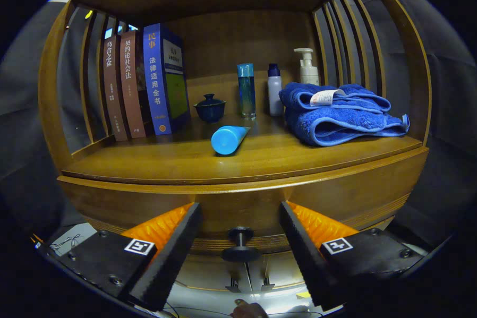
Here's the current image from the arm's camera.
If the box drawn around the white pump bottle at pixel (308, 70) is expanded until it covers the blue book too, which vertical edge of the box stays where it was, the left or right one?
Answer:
right
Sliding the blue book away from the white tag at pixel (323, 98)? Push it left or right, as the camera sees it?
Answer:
left
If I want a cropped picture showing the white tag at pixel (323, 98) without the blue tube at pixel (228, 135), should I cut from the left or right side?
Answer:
left
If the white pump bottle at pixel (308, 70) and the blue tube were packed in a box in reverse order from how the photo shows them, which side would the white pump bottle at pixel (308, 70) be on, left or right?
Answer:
left
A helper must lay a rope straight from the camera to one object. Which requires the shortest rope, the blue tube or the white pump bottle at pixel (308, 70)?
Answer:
the blue tube
